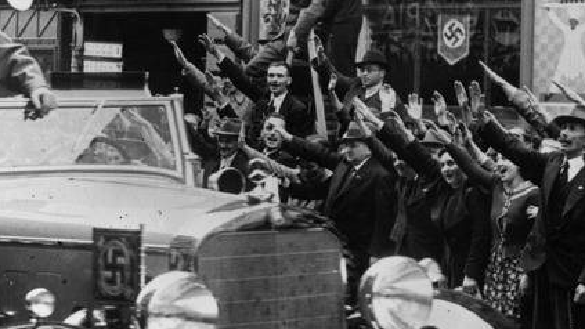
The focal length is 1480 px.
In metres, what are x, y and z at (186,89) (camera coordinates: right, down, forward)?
(-1.24, -0.88, 17.25)

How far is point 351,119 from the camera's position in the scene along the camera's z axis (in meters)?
10.1

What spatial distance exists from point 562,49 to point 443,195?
177 inches

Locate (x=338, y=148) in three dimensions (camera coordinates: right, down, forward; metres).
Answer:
(0.31, -0.11, 10.09)

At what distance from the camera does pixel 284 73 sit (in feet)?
35.8

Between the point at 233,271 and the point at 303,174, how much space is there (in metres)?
4.24

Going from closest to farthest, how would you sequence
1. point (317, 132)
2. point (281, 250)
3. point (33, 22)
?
point (281, 250) < point (317, 132) < point (33, 22)

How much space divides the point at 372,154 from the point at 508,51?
5.25m

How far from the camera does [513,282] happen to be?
8974 mm

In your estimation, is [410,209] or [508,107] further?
[508,107]

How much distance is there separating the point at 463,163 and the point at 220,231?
3710 mm

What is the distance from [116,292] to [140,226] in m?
0.27

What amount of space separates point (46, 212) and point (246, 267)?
984 millimetres

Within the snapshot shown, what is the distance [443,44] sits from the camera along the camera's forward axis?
1490cm

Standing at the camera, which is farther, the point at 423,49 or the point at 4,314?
the point at 423,49

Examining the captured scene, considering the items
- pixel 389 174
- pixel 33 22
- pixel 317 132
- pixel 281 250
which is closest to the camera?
pixel 281 250

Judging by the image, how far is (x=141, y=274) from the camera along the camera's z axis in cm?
564

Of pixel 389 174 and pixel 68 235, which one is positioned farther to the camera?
pixel 389 174

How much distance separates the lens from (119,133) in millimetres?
7082

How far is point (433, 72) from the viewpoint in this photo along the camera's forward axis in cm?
1499

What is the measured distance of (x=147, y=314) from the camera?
521cm

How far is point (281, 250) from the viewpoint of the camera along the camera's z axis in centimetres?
582

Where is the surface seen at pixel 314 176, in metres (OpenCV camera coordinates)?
(0.15, 0.08, 9.89)
